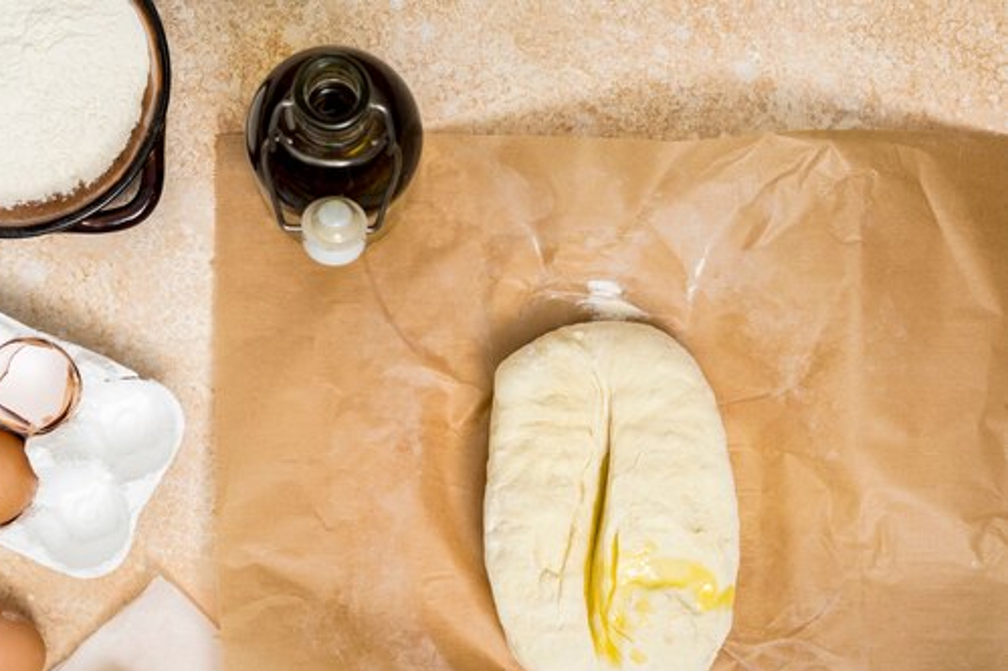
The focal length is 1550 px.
what is distance of the kneaded dough to the camera Answer: About 68.9 cm.
Before the grasp: does the glass bottle of oil at (334,148) fit within a 4.1 cm grip aperture? Answer: No.
